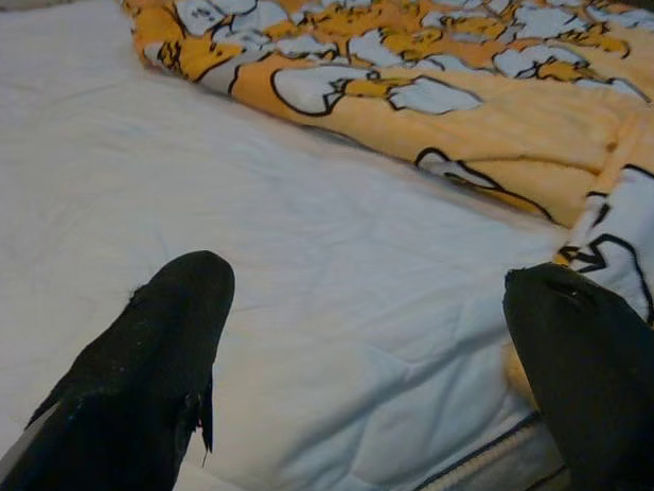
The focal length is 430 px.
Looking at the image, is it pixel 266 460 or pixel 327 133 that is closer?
pixel 266 460

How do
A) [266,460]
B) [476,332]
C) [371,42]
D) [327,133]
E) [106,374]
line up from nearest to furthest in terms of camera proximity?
[106,374]
[266,460]
[476,332]
[327,133]
[371,42]

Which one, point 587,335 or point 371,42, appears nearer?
point 587,335

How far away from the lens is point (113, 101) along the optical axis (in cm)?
58.4

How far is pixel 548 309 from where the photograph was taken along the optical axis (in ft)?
0.268

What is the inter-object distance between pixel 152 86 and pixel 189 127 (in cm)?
14.7

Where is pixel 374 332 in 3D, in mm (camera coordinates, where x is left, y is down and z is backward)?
(-33, 61, -304)

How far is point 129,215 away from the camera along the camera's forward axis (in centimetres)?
40.6

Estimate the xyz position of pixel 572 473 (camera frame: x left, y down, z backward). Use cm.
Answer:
(-4.2, 3.9, -7.4)

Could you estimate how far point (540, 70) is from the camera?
59.6cm

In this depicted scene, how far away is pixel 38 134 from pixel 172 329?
57.7 cm

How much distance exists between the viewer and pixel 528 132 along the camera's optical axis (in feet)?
1.305

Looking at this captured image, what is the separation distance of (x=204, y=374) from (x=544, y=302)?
0.066 m

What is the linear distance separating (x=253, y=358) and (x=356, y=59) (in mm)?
509

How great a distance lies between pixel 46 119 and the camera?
552mm

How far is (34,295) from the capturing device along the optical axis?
1.102 feet

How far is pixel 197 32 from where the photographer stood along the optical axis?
739mm

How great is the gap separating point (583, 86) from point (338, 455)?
56.1cm

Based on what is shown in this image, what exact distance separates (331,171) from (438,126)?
11.5 cm

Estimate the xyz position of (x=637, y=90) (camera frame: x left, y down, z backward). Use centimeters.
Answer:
(-40.3, -20.1, -55.7)

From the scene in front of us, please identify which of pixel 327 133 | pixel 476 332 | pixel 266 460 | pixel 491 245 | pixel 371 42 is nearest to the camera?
pixel 266 460

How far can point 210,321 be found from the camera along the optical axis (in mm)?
83

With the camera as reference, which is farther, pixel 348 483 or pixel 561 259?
pixel 561 259
